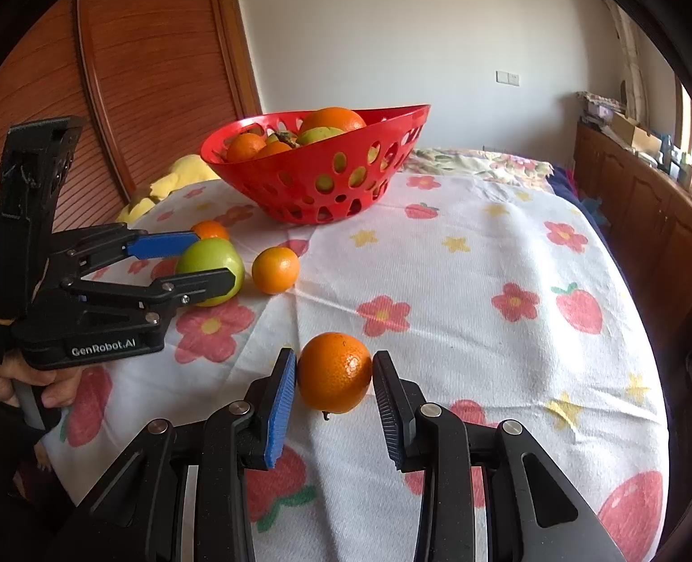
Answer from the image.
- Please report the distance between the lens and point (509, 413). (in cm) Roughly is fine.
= 11
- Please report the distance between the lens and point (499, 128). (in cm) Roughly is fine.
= 152
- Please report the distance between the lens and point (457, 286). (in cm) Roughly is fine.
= 18
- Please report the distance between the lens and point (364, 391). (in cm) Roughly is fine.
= 11
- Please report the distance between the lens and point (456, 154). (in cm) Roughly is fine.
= 111
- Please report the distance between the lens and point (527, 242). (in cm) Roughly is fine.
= 21
